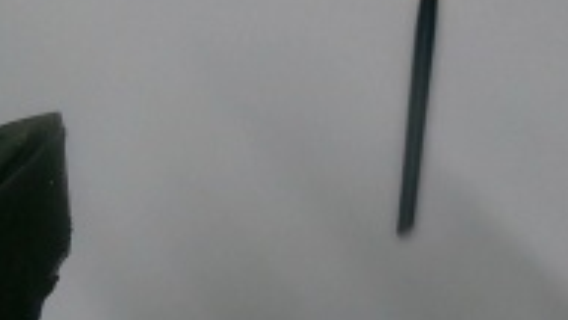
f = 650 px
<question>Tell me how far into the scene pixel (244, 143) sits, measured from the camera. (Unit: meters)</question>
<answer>around 0.234 m</answer>
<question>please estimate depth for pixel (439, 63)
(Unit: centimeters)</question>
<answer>around 25.4 cm</answer>
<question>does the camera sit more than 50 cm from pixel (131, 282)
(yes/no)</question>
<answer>no</answer>
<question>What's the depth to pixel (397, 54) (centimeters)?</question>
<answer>around 25.6 cm</answer>
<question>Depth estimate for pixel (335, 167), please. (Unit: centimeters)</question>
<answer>around 23.0 cm</answer>
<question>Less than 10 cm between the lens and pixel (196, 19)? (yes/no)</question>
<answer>no</answer>
